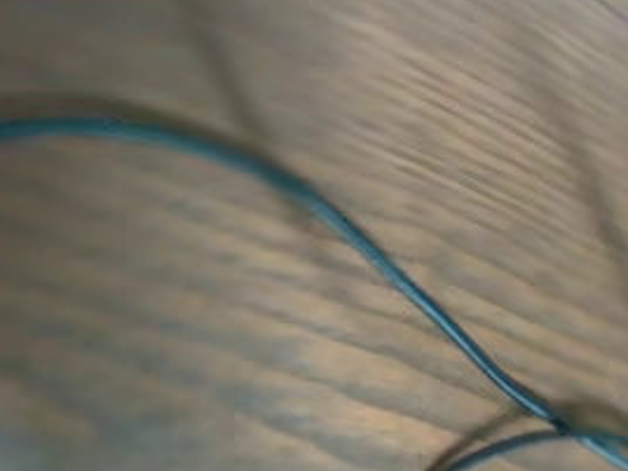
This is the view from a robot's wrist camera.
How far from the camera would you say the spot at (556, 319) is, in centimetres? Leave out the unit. 28.0
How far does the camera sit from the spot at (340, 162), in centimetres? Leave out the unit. 24.7
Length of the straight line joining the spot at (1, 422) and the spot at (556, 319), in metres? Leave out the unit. 0.186
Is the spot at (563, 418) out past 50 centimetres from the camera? Nope
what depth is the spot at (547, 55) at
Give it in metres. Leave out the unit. 0.283
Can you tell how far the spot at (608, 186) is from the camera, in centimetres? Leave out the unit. 29.3
